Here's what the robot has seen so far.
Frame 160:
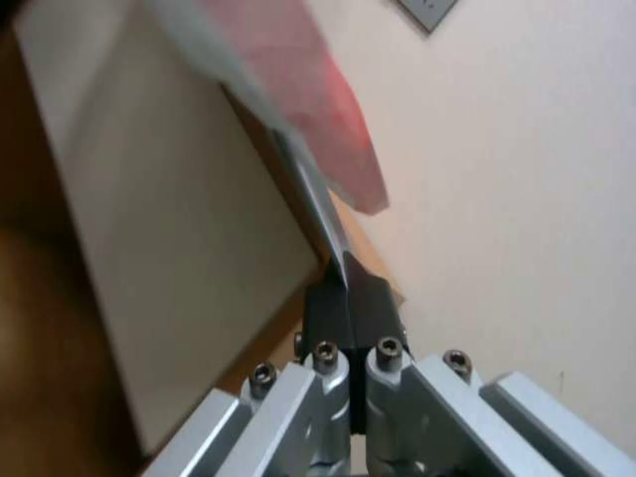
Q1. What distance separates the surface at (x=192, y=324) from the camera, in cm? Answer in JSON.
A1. {"answer_cm": 20.6}

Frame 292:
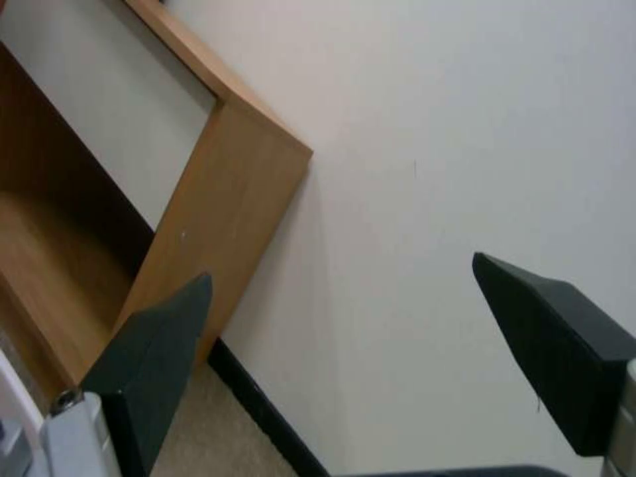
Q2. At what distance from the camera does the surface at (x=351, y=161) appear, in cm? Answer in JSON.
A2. {"answer_cm": 65.8}

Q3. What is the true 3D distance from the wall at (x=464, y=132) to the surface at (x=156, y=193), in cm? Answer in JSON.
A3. {"answer_cm": 52.2}

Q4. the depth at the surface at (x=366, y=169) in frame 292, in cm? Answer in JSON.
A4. {"answer_cm": 65.0}

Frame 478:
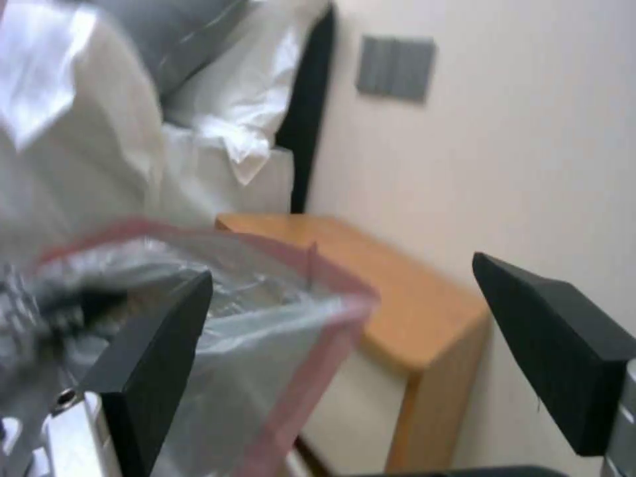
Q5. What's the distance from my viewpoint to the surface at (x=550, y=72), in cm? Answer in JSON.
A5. {"answer_cm": 52.2}

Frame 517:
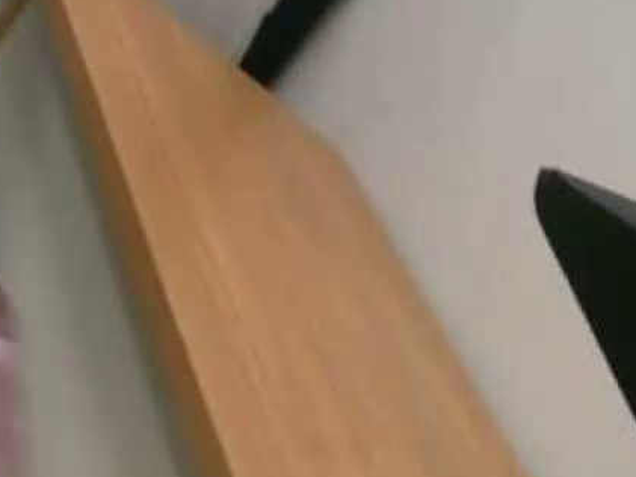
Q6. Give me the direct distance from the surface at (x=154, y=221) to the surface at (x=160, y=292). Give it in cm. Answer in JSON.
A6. {"answer_cm": 3.1}

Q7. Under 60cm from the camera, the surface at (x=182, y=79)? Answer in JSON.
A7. {"answer": true}

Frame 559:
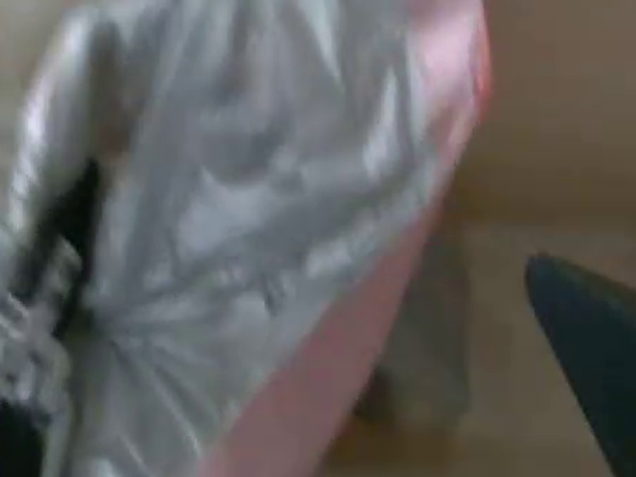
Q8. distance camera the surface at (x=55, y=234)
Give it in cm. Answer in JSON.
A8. {"answer_cm": 23.9}

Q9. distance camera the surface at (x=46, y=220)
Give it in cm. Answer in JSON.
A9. {"answer_cm": 23.7}

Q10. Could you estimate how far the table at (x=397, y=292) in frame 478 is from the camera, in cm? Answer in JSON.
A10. {"answer_cm": 48.5}

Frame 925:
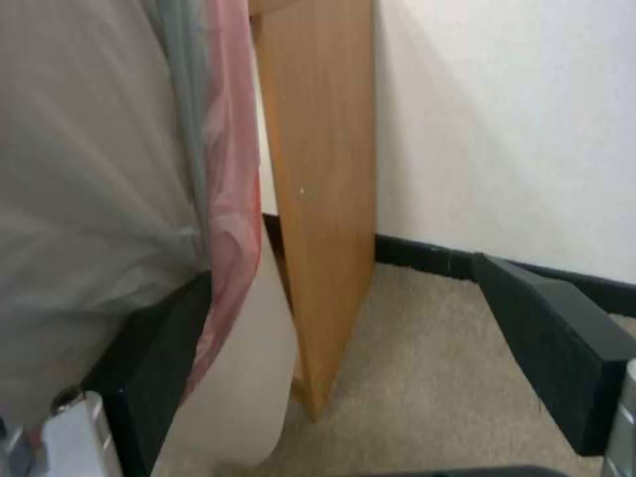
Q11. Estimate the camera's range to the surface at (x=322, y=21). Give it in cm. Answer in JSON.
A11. {"answer_cm": 36.9}

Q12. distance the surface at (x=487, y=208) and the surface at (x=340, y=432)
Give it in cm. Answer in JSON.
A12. {"answer_cm": 39.6}

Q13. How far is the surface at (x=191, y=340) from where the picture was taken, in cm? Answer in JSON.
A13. {"answer_cm": 10.4}

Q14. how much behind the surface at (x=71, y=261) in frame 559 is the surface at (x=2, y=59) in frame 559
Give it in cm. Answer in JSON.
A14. {"answer_cm": 16.8}

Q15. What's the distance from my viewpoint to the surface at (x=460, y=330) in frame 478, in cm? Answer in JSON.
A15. {"answer_cm": 43.5}

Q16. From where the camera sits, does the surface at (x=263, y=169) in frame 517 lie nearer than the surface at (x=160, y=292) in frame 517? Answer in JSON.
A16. {"answer": false}

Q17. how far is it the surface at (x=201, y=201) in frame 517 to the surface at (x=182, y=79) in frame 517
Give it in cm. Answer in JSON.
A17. {"answer_cm": 9.8}

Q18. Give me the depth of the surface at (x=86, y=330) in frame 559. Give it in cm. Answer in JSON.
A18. {"answer_cm": 24.4}

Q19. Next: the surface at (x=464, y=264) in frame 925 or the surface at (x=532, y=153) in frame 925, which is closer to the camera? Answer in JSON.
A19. {"answer": "surface at (x=532, y=153) in frame 925"}

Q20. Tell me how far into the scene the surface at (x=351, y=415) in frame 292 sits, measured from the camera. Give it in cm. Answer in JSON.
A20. {"answer_cm": 66.6}

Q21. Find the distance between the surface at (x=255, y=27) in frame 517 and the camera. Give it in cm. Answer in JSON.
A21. {"answer_cm": 64.3}

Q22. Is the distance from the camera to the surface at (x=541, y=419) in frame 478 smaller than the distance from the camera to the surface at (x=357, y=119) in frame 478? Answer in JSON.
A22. {"answer": true}

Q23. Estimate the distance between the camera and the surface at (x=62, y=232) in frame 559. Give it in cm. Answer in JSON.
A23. {"answer_cm": 24.0}

